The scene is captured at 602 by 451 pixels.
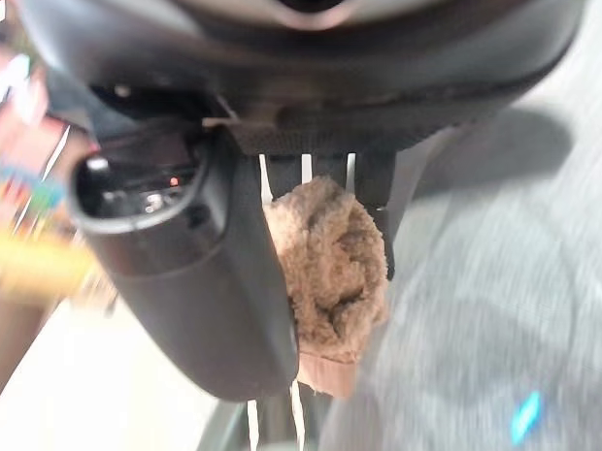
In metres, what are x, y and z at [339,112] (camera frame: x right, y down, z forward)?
(0.007, -0.022, 0.057)

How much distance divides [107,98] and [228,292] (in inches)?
1.66

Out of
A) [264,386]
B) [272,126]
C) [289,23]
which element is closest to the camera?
[289,23]

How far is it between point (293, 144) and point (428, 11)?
40mm

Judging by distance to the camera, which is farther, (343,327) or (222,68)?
(343,327)

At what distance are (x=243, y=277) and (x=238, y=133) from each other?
0.105 ft

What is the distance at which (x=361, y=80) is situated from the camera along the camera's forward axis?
50mm

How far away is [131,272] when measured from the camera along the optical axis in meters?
0.06

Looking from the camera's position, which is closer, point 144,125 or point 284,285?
point 144,125

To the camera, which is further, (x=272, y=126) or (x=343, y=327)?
(x=343, y=327)

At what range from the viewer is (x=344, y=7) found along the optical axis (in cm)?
4.0

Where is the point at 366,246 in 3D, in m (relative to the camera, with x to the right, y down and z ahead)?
(0.021, 0.007, 0.093)

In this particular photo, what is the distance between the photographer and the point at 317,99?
5.3 cm

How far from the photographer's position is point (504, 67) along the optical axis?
4.9 cm

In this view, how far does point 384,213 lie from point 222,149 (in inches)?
3.27

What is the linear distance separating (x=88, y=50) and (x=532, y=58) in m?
0.07

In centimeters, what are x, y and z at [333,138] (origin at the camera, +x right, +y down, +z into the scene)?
(0.8, -2.1, 7.0)

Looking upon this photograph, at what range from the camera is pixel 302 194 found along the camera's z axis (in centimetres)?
9.4

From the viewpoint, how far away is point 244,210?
63 mm

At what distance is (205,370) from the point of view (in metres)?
0.08

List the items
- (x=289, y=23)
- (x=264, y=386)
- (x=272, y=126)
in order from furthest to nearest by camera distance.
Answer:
(x=264, y=386) → (x=272, y=126) → (x=289, y=23)

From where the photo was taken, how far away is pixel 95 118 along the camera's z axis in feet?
0.17

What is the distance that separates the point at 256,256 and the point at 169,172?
26mm
